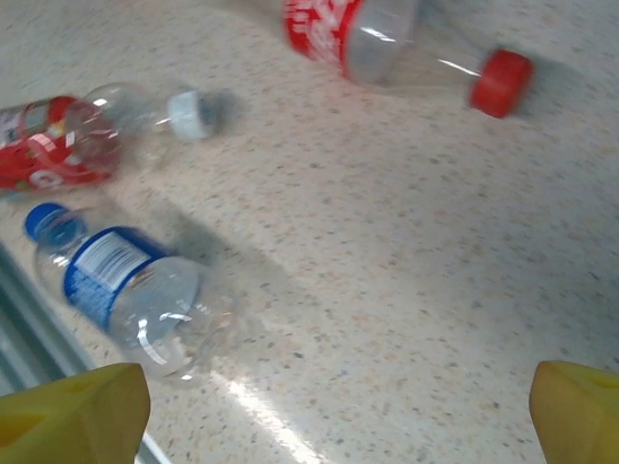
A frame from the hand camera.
1. I'm about to grab the blue-labelled bottle @ (155, 300). How wide is it?
51 millimetres
2. If you measured straight from the blue-labelled bottle @ (155, 300) to the blue label @ (120, 251) with a ruler, what would you get?
It comes to 39 millimetres.
3. Report the depth value at the blue label @ (120, 251).
Somewhere near 233 millimetres.
4. Distance of the blue-labelled bottle @ (155, 300) from the lens?
It's 215 millimetres away.
